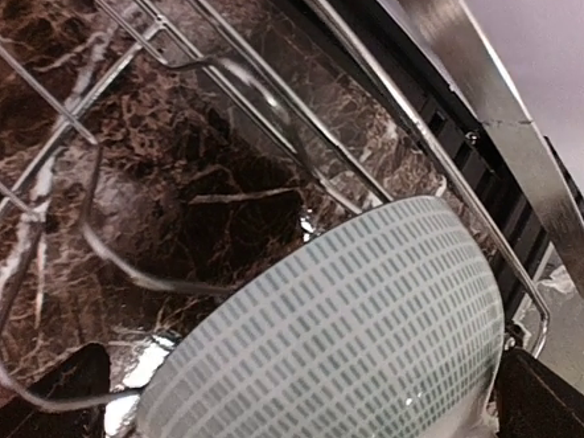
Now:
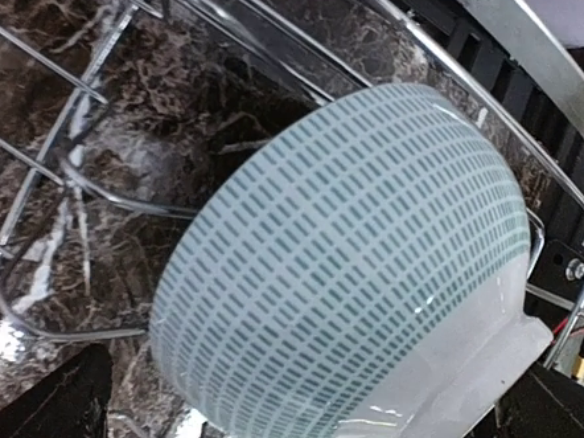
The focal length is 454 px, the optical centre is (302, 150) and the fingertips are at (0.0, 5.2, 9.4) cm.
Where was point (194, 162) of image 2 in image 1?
[164, 208]
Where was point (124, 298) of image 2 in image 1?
[74, 335]
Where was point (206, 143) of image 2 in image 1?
[178, 191]
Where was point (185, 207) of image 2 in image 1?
[149, 253]
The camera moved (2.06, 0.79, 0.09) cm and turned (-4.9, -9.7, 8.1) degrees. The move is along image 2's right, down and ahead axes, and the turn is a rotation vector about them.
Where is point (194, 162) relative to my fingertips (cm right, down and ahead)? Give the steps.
Same point in image 1: (164, 208)
Lens distortion: small
With the camera's turn undone = (164, 208) rotated by (4.9, 9.7, -8.1) degrees = (252, 180)
Parallax in x = 252 - 194 = 58 px
Pixels from centre = 252 - 302 = -50 px
Depth = (focal length × move right - pixels from centre × move ahead) / parallax = (454 × 2.06 - (-50) × 0.09) / 58 = (935.24 - (-4.5)) / 58 = 939.74 / 58 = 16.2 cm
Right of the camera = (x - centre x) × depth / focal length = (194 - 302) × 16.2 / 454 = -3.9 cm
Down from the camera = (y - centre y) × depth / focal length = (162 - 150) × 16.2 / 454 = 0.4 cm
From the fingertips = (right, down, depth) - fingertips = (-3.9, 0.4, 16.2) - (0.0, 5.2, 9.4) = (-3.9, -4.8, 6.8) cm
Would the fingertips close on that exact spot? no
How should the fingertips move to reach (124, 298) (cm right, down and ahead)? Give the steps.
Same point in image 1: (74, 335)
Lens distortion: too large to triangulate
Depth by eye ≈ 16.4 cm
Right of the camera ≈ -7.0 cm
Down from the camera ≈ 5.8 cm
From the fingertips = (right, down, depth) - fingertips = (-7.0, 5.8, 16.4) - (0.0, 5.2, 9.4) = (-7.0, 0.6, 7.0) cm
Would the fingertips close on that exact spot? no
